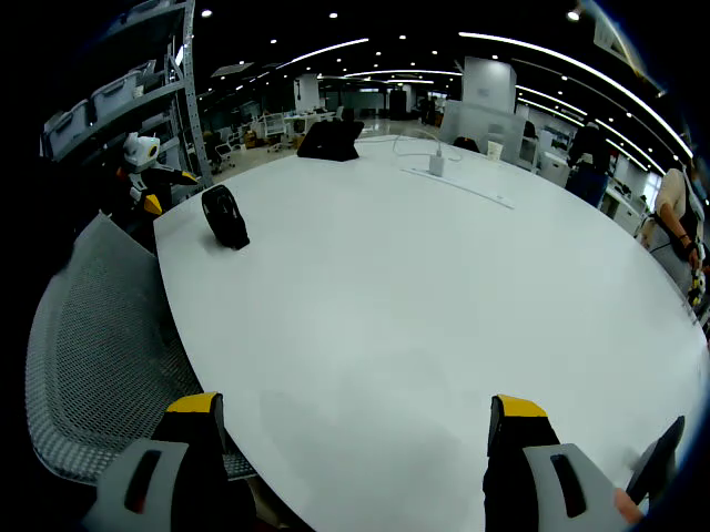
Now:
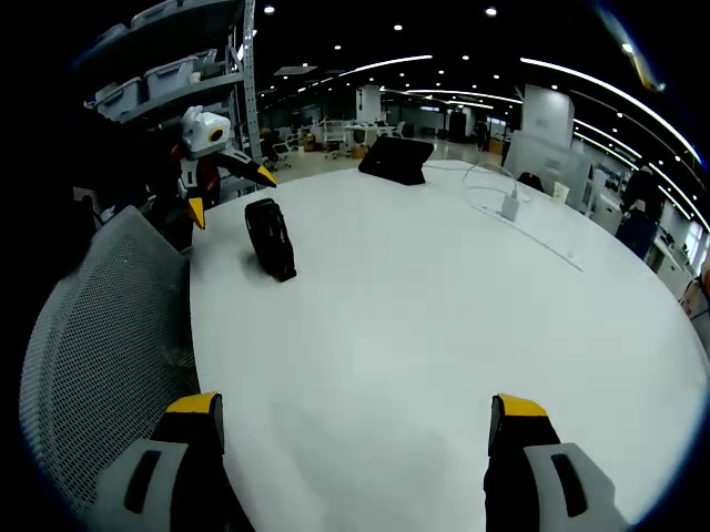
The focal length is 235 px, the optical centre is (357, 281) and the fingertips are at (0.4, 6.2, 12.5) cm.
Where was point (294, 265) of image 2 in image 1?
[247, 234]
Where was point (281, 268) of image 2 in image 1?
[236, 239]
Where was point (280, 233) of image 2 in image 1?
[232, 210]
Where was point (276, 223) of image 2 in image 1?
[229, 202]
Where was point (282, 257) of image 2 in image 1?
[236, 230]
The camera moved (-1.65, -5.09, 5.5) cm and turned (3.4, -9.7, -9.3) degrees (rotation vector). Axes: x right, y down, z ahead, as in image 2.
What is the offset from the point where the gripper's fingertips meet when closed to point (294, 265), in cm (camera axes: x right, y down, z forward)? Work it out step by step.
Match in image 1: (247, 234)
Lens distortion: too large to triangulate
Depth ≈ 29.3 cm
Right of the camera = (x − centre x) × depth / focal length = (294 − 357) × 29.3 / 235 = -7.9 cm
Down from the camera = (y − centre y) × depth / focal length = (265 − 281) × 29.3 / 235 = -2.0 cm
From the fingertips = (right, down, depth) − fingertips = (-7.9, -2.0, 29.3) − (0.4, 6.2, 12.5) = (-8.3, -8.2, 16.8) cm
Would the fingertips close on that exact spot? no
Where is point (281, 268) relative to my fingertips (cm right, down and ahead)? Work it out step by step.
Match in image 1: (236, 239)
Lens distortion: too large to triangulate
Depth ≈ 28.4 cm
Right of the camera ≈ -9.5 cm
Down from the camera ≈ -1.6 cm
From the fingertips = (right, down, depth) − fingertips = (-9.5, -1.6, 28.4) − (0.4, 6.2, 12.5) = (-9.9, -7.8, 15.9) cm
Would the fingertips close on that exact spot? no
